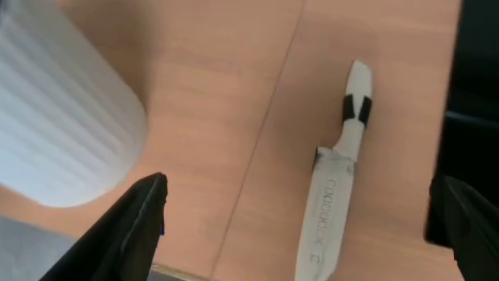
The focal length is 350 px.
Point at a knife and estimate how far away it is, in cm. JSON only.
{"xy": [323, 224], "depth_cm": 35.2}
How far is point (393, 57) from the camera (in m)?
0.436
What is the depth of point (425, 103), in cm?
40.8
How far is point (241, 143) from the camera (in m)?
0.408
